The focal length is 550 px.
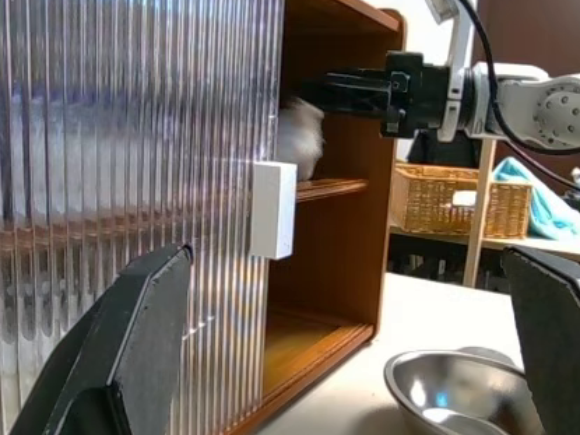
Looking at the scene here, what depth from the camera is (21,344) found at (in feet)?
0.754

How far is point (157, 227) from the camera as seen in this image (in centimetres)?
28.8

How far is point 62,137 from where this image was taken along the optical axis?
0.238 m

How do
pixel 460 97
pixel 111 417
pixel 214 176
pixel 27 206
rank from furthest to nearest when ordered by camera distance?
pixel 460 97 > pixel 214 176 > pixel 27 206 > pixel 111 417

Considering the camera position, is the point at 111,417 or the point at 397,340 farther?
the point at 397,340

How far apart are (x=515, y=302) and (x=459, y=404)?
0.349 metres

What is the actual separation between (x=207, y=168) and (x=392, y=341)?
1.067 feet

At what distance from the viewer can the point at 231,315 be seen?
0.352 m

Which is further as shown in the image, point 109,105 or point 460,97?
point 460,97

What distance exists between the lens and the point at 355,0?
43.0 cm

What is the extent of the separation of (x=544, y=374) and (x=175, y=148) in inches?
9.54

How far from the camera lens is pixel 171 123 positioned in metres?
0.294

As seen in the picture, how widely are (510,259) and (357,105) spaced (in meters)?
0.366

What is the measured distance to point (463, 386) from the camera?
42.4cm

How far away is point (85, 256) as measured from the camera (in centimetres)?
25.3

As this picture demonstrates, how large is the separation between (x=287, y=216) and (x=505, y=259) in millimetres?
258

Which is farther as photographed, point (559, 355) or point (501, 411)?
point (501, 411)

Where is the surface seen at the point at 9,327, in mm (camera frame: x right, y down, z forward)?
(-114, 45, 224)

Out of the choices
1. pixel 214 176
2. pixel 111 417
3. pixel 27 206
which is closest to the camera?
pixel 111 417

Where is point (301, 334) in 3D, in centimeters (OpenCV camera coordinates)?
(1.1, 11.6, 53.6)

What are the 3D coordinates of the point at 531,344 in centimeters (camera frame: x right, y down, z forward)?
(4.3, 2.3, 9.5)

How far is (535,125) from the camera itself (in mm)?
417

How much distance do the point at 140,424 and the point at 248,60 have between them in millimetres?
300
